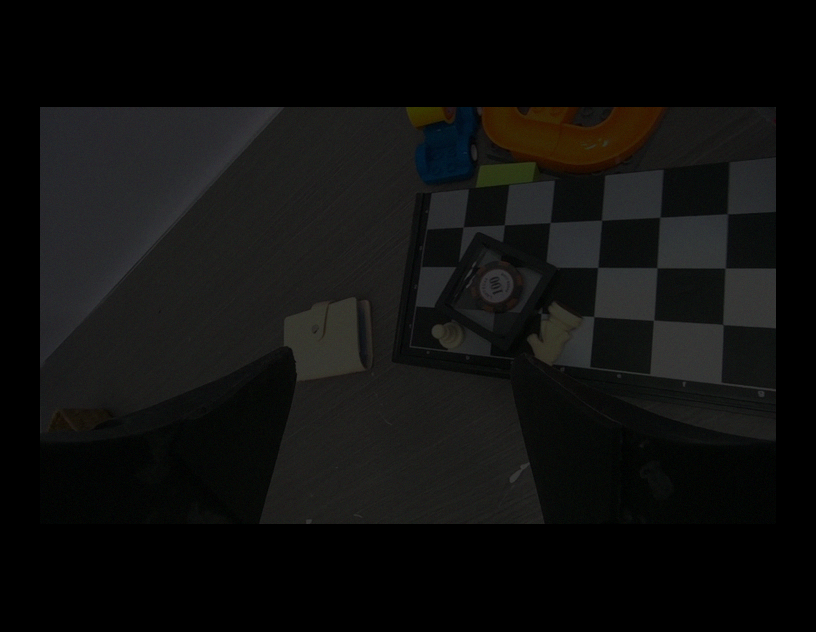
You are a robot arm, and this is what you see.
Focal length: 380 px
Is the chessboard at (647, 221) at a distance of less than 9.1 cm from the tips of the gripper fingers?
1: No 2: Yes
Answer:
1: No
